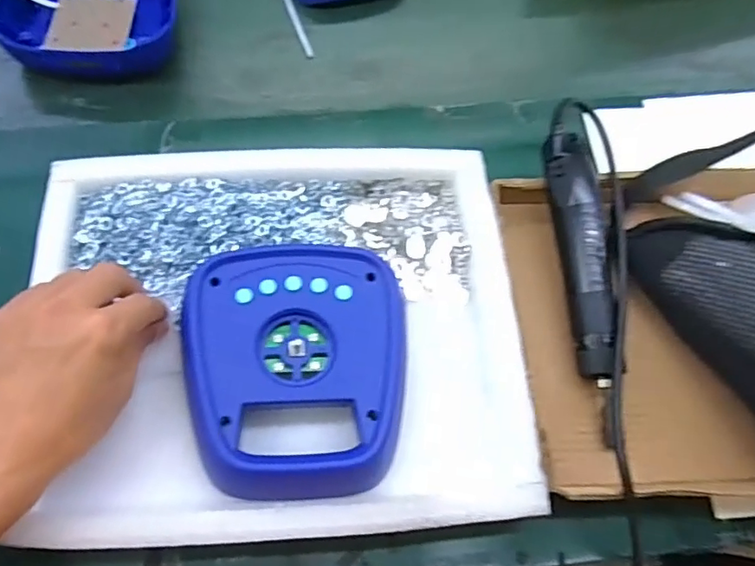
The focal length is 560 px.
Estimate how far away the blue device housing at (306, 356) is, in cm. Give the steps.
Endpoints: (293, 244), (293, 500)
True size: about 17.7 cm
Size in pixels = 500 - 244 = 256 px
Distance from the camera = focal length * true size / size in pixels = 560 * 17.7 / 256 = 38.7 cm
